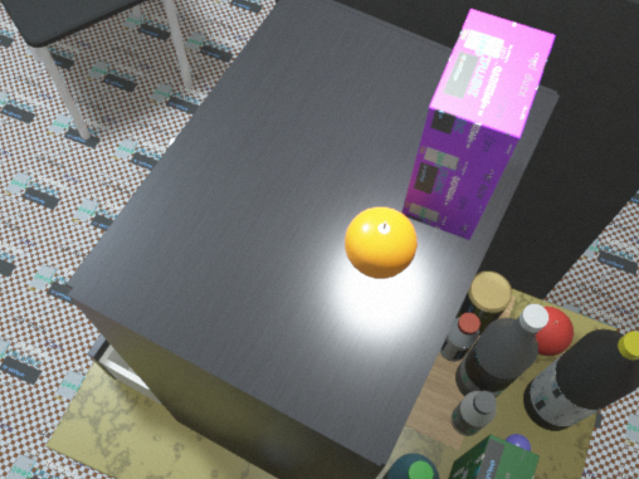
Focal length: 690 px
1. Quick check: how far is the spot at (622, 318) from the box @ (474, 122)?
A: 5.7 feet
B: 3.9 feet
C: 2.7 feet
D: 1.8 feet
A
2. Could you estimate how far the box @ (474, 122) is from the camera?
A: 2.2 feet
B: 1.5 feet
B
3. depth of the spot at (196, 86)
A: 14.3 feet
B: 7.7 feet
B
